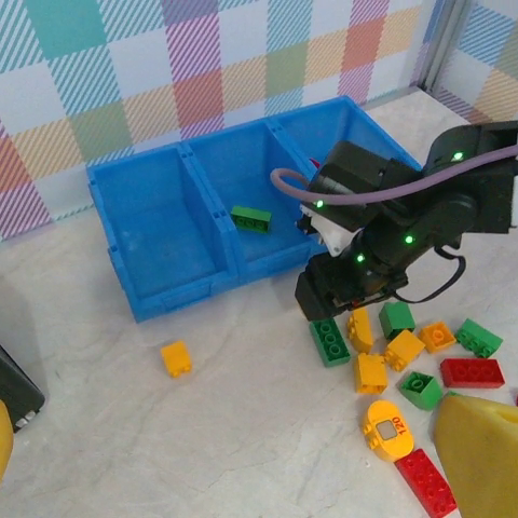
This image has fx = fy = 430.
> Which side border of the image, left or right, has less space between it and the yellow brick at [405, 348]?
right
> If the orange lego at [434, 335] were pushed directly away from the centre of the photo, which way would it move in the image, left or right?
right
